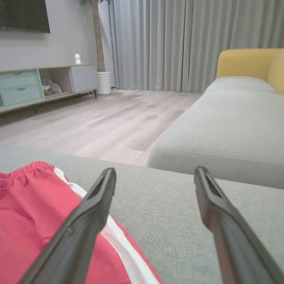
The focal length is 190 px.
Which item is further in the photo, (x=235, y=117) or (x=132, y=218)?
(x=235, y=117)

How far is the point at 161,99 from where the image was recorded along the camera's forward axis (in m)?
2.922

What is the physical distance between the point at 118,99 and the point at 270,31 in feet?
7.894

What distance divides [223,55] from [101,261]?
2926 mm

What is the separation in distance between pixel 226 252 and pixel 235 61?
112.29 inches

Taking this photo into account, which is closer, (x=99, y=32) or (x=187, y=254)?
(x=187, y=254)

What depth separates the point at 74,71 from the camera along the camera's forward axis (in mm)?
2588

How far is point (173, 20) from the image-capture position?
323.4cm

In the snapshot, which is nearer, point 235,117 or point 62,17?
point 235,117

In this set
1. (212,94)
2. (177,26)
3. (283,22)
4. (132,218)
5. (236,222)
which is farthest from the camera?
(177,26)

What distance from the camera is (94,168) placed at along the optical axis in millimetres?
386

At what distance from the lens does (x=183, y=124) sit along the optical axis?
0.674 m

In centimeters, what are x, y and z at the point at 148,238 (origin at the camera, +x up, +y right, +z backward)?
(-10.7, 0.7, -20.6)

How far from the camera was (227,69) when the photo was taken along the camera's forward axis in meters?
2.552

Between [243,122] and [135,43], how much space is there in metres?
3.419

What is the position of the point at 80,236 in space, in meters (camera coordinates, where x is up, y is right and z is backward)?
(-0.033, -0.021, -0.066)

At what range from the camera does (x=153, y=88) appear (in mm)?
3744

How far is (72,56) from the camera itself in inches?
117.60

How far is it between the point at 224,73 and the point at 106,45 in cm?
223.1

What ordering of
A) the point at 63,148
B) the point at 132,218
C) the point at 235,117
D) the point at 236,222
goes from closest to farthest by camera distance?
the point at 236,222 → the point at 132,218 → the point at 235,117 → the point at 63,148

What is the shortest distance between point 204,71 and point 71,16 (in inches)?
85.29

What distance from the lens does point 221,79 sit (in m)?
2.152

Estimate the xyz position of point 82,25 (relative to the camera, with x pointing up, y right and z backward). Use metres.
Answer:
(1.740, -0.893, -3.087)
